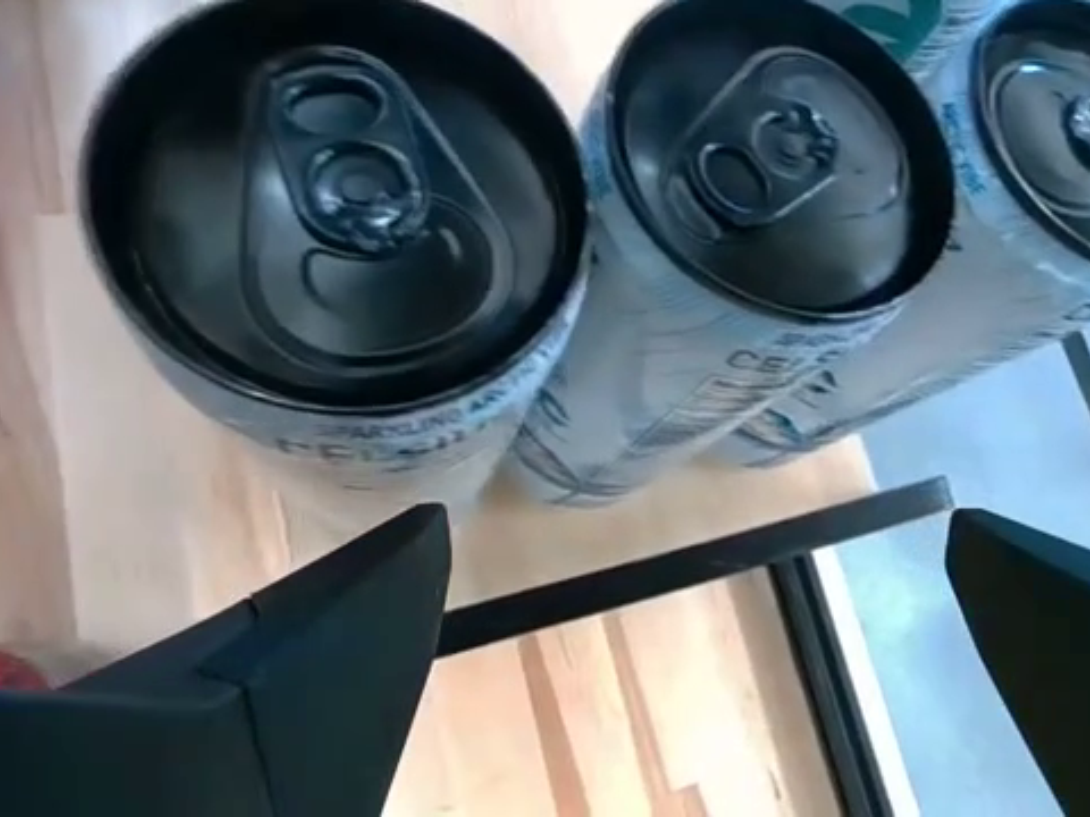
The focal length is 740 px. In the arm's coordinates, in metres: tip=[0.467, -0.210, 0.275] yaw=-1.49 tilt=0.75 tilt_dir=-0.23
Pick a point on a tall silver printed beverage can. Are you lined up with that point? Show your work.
Tall silver printed beverage can: pixel (1079, 125)
Spot straight below the gripper: (587, 593)
Error right in the picture: about 0.057 m
Error up in the picture: about 0.067 m
Picture right, in the arm's axes = (cos(yaw), sin(yaw)) = (cos(-1.49), sin(-1.49)) = (0.081, -0.997)
Picture up, in the arm's axes = (-sin(yaw), cos(yaw)) = (0.997, 0.081)
Move = error right * picture right + error up * picture up = 0.057 * (0.081, -0.997) + 0.067 * (0.997, 0.081) = (0.071, -0.051) m
Goal = tip + move = (0.467, -0.210) + (0.071, -0.051) = (0.538, -0.261) m
Distance to move = sqrt(0.071^2 + (-0.051)^2) = 0.087 m
Lined up (within 0.02 m)? 0.087 >= 0.02, so no
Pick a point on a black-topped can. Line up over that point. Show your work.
Black-topped can: pixel (339, 200)
Spot straight below the gripper: (587, 593)
Error right in the picture: about -0.054 m
Error up in the picture: about 0.029 m
Picture right, in the arm's axes = (cos(yaw), sin(yaw)) = (cos(-1.49), sin(-1.49)) = (0.081, -0.997)
Picture up, in the arm's axes = (-sin(yaw), cos(yaw)) = (0.997, 0.081)
Move = error right * picture right + error up * picture up = -0.054 * (0.081, -0.997) + 0.029 * (0.997, 0.081) = (0.025, 0.056) m
Goal = tip + move = (0.467, -0.210) + (0.025, 0.056) = (0.492, -0.154) m
Distance to move = sqrt(0.025^2 + 0.056^2) = 0.061 m
Lined up before the move (within 0.02 m)? 0.061 >= 0.02, so no
